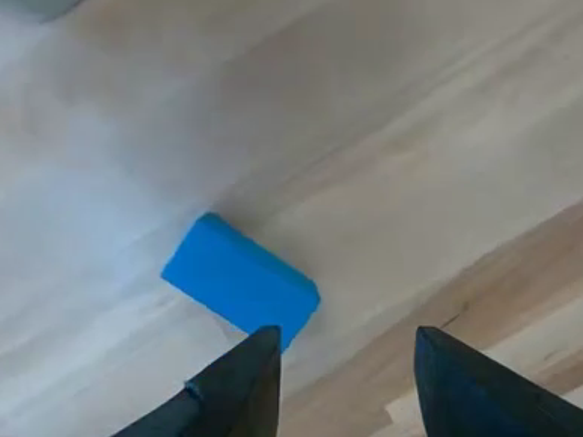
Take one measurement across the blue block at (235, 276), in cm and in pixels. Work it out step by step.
Physical size ≈ 5.9 cm
Endpoints: (182, 241), (305, 323)
Apparent size = √((305 - 182)² + (323 - 241)²) = 148 px
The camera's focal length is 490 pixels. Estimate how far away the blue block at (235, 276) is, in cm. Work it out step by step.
Distance = focal length × physical size / apparent size = 490 × 5.9 / 148 = 19.5 cm
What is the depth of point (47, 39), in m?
0.20
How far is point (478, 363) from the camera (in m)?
0.09
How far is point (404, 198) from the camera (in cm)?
21.9
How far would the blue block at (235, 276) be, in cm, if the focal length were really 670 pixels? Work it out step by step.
Distance = focal length × physical size / apparent size = 670 × 5.9 / 148 = 26.7 cm
